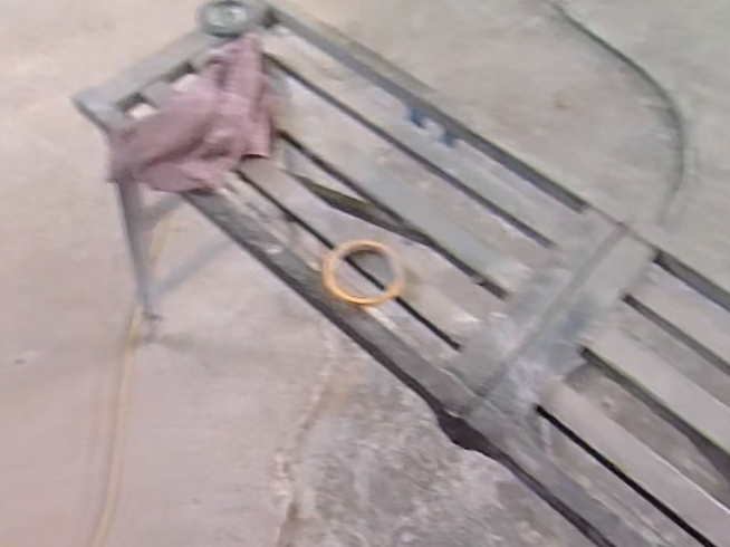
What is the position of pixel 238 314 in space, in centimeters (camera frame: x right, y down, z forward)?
(-28.6, 9.2, 144.1)

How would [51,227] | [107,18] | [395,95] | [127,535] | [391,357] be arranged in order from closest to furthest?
[391,357]
[395,95]
[127,535]
[51,227]
[107,18]

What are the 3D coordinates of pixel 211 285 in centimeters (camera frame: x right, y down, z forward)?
(-34.4, 2.6, 142.9)

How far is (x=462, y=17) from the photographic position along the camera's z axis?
1.894 meters

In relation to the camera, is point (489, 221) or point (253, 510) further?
point (253, 510)

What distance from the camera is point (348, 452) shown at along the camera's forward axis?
1364 mm

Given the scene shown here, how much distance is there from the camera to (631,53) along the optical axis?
1900 millimetres

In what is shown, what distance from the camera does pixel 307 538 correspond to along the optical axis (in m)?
1.277

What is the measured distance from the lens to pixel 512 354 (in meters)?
0.708

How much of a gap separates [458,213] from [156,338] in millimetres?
884

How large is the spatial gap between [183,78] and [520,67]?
1161mm

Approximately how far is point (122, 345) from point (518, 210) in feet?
3.223

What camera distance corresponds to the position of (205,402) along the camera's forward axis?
4.561ft

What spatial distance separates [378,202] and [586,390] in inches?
31.67

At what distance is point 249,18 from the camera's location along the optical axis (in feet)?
3.320

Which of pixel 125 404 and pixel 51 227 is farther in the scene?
pixel 51 227

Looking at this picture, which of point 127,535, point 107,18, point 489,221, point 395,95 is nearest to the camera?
point 489,221

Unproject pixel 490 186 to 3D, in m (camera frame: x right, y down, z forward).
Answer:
(0.167, -0.115, 0.847)

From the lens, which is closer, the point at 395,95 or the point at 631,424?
the point at 395,95

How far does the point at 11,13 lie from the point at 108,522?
1.566m

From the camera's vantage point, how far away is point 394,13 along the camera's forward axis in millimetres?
1985

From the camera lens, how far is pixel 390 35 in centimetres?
194.7

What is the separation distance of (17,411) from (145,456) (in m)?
0.305
